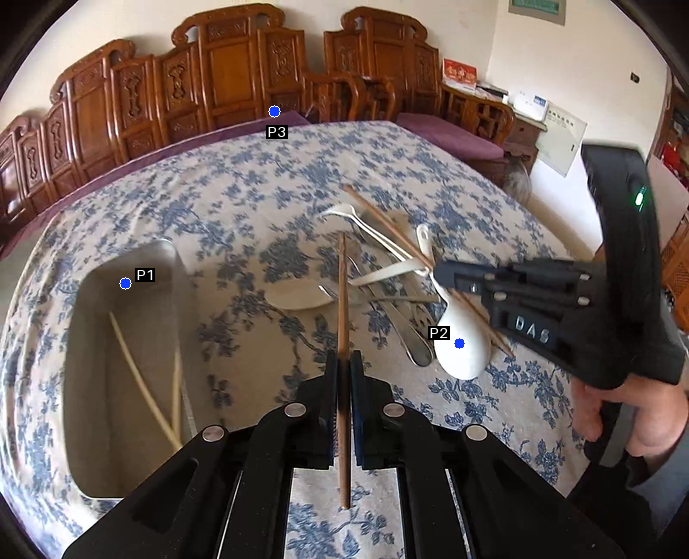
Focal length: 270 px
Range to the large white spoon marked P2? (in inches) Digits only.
7.5
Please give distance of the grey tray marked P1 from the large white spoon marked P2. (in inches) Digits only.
12.6
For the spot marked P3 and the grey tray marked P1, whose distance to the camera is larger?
spot marked P3
